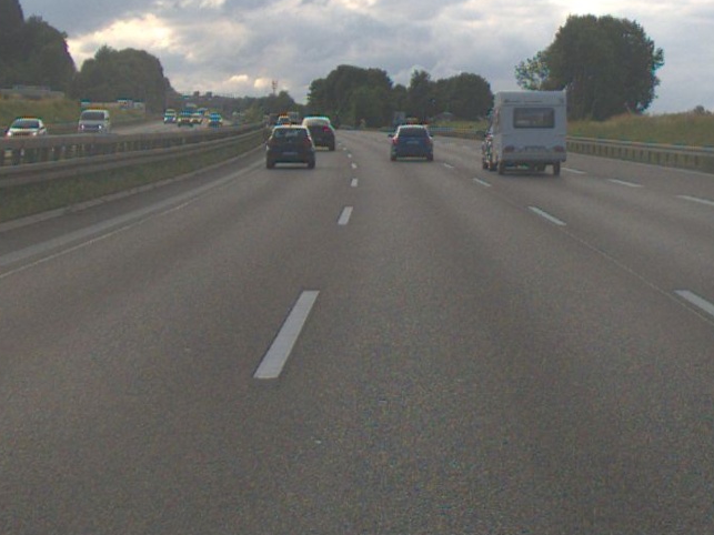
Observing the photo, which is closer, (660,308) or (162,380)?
(162,380)

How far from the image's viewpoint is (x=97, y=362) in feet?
39.8

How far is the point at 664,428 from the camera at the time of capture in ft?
30.4

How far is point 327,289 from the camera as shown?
684 inches

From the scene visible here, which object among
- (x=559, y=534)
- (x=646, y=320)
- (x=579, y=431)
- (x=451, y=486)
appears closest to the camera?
(x=559, y=534)

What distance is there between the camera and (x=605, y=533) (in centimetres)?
687

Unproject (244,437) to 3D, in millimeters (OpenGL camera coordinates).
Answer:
(-550, -799, -9047)

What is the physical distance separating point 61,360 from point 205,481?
4408mm

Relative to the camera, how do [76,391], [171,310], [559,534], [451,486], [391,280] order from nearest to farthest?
[559,534] → [451,486] → [76,391] → [171,310] → [391,280]

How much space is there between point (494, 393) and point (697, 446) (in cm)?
205

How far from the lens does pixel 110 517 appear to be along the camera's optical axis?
24.0 ft

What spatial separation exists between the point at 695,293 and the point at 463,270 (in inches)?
141

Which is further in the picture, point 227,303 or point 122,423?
point 227,303

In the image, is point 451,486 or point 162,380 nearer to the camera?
point 451,486

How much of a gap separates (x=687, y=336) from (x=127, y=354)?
408 cm

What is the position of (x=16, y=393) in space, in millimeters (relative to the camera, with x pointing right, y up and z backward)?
(-1966, -689, -10641)

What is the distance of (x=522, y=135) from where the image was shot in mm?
53761

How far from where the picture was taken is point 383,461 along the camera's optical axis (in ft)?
27.4

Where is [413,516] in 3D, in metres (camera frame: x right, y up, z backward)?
(0.23, -0.94, -7.21)

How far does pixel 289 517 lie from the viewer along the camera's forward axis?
23.6 feet

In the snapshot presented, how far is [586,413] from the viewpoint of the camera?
9689 mm

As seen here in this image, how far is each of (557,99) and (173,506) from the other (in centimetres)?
4708

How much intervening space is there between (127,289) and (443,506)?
413 inches
